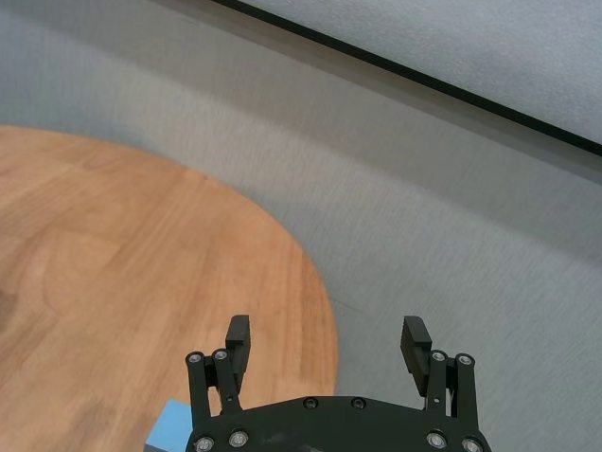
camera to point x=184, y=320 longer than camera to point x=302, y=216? Nope
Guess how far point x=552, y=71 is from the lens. 40.9 cm
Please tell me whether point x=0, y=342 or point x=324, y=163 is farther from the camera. Point x=324, y=163
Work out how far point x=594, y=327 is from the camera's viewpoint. 52.7 cm
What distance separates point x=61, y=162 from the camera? 48.6 cm
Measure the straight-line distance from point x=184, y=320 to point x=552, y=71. 46.5 cm
